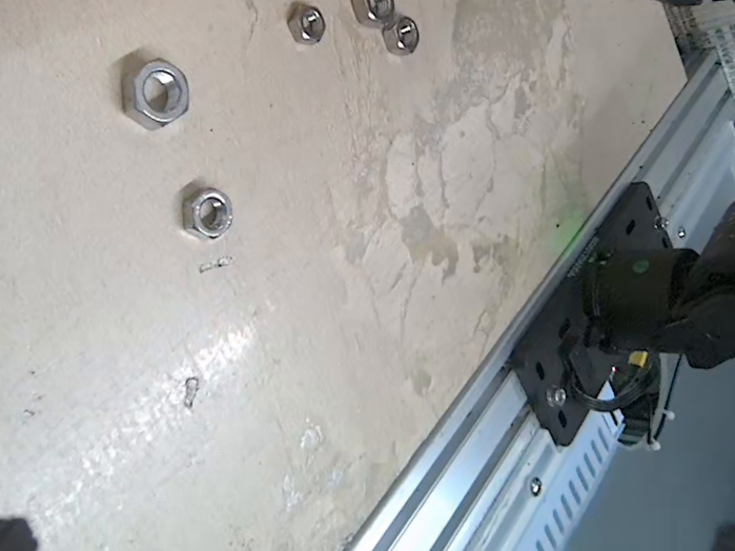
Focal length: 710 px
**the spot at pixel (44, 486) or the spot at pixel (260, 240) nearer to camera**
spot at pixel (44, 486)

**How far does the spot at pixel (65, 229) lie from the point of view of this shot? Use cm. Leave out the unit.**
26.7

**Guess how far the spot at pixel (265, 371) is from the lens. Use cm. Leave out the unit.**
32.5

**At what distance from the camera does the spot at pixel (317, 297) appear? Use cm. Leave out the unit.**
34.3

**Which is closest to the camera between the spot at pixel (29, 547) and the spot at pixel (138, 528)?**
spot at pixel (29, 547)

**Report the point-to-point distance between the spot at pixel (65, 229) and the spot at pixel (317, 297). Use cm. Leave out the unit.**
11.9

